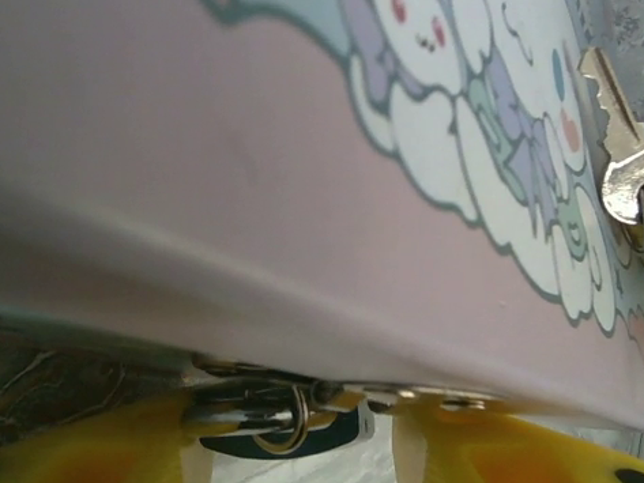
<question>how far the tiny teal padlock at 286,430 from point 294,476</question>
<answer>0.051 meters</answer>
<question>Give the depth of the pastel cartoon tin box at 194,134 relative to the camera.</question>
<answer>0.036 meters</answer>
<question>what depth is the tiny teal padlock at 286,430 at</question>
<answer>0.085 meters</answer>
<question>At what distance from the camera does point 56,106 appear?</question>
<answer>0.031 meters</answer>
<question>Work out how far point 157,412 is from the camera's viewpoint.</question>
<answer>0.079 meters</answer>
